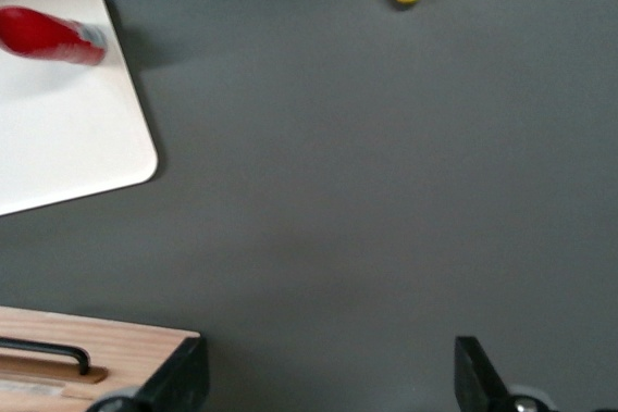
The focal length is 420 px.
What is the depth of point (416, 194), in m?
0.586
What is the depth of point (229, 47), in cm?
53.9
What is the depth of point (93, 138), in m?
0.559
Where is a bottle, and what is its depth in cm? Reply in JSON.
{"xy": [33, 34], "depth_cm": 41.8}
